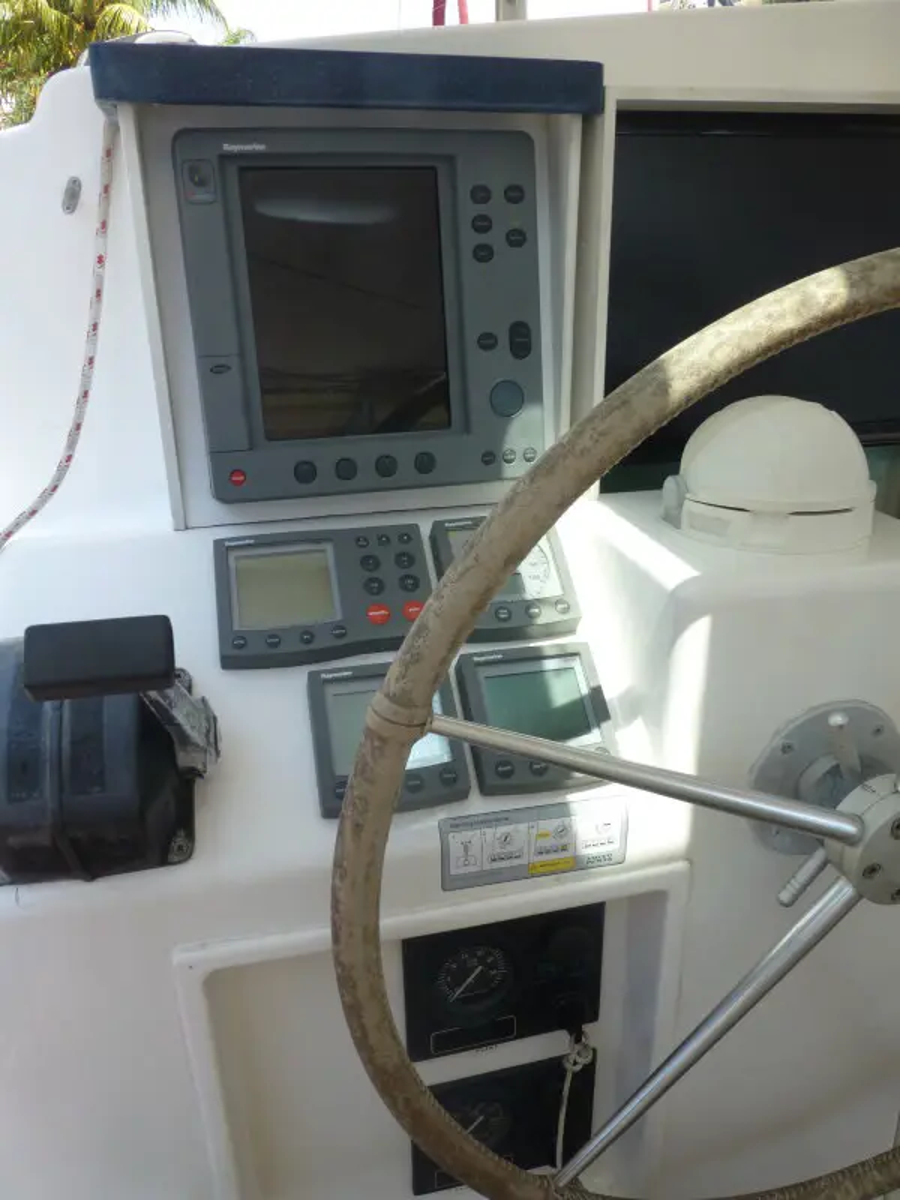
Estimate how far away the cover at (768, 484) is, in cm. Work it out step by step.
Opposite edges: (662, 485), (875, 485)
Actual span ≈ 18.2 cm
Span in pixels = 875 − 662 = 213 px
Focal length ≈ 830 px
Distance from the camera = focal length × actual span ÷ span in pixels = 830 × 18.2 ÷ 213 = 70.9 cm
